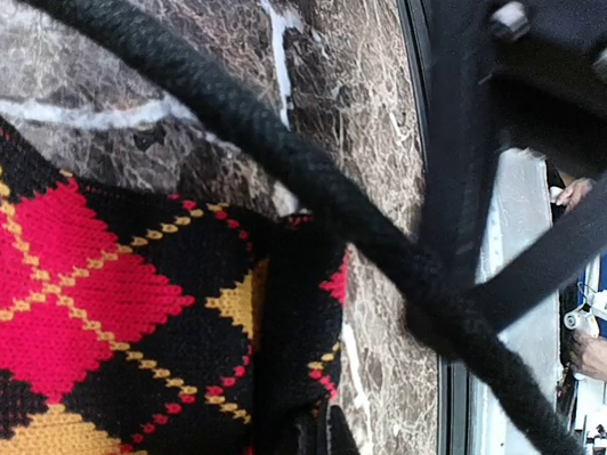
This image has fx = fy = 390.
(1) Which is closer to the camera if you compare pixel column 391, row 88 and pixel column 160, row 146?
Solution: Pixel column 160, row 146.
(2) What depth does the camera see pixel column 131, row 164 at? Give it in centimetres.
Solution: About 7.8 cm.
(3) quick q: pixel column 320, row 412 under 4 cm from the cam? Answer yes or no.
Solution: No.
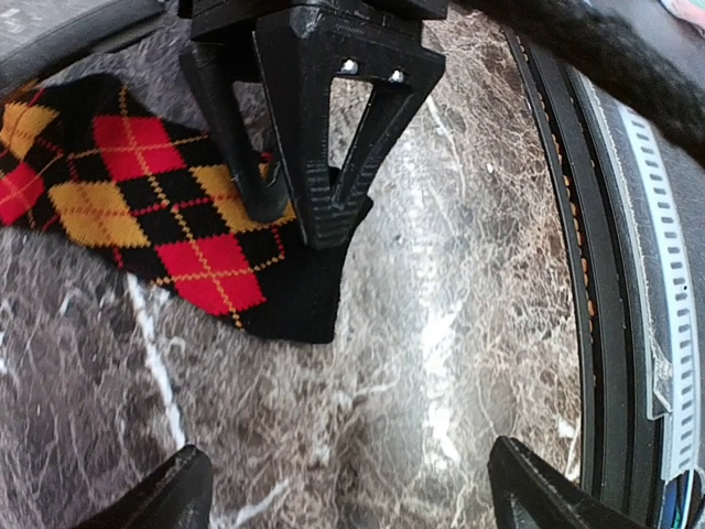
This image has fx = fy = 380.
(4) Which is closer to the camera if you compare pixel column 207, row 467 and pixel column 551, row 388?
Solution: Pixel column 207, row 467.
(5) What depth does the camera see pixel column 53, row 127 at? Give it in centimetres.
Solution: About 15.2 cm.
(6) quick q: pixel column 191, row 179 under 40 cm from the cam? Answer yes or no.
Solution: Yes.
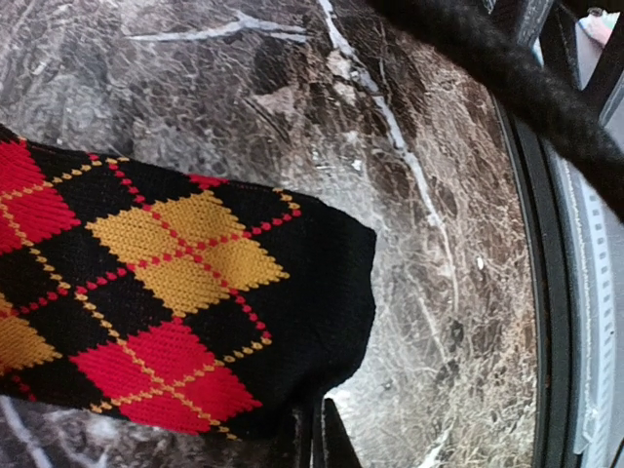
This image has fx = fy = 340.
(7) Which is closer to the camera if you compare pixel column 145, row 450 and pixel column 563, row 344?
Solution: Pixel column 145, row 450.
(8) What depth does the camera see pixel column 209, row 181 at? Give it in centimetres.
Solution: About 9.6 cm.
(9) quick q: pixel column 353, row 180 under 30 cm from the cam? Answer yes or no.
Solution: Yes.
